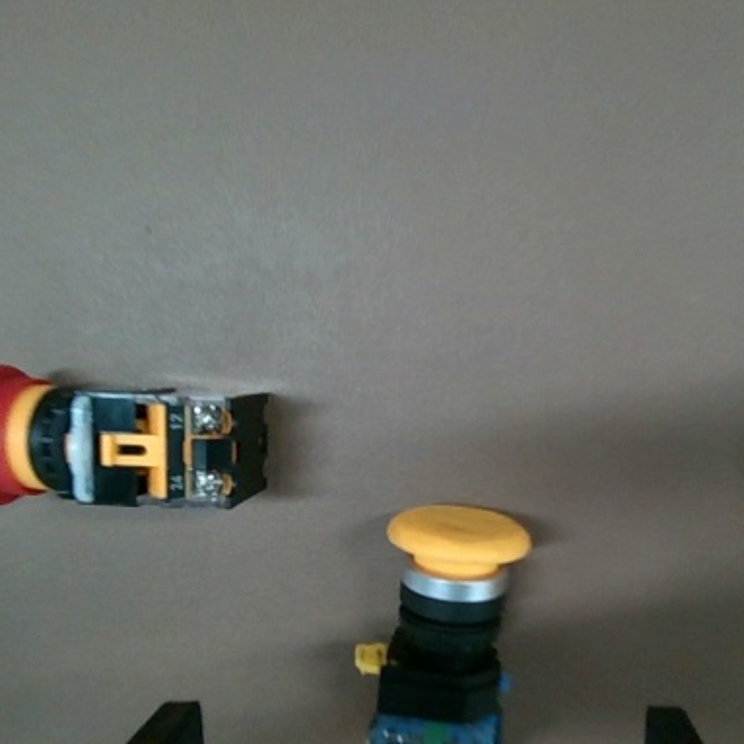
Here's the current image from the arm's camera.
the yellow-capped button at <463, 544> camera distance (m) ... 0.192
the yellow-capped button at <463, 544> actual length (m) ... 0.037
